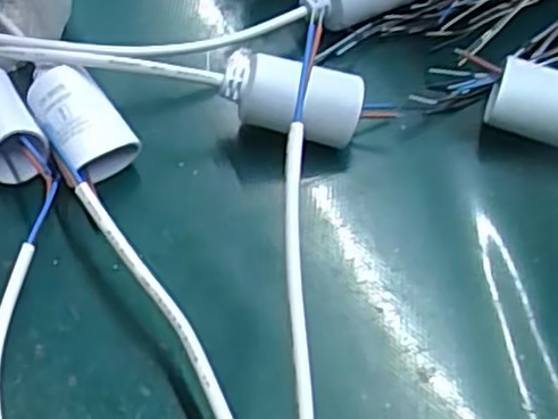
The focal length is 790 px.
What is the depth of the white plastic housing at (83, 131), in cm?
30.4
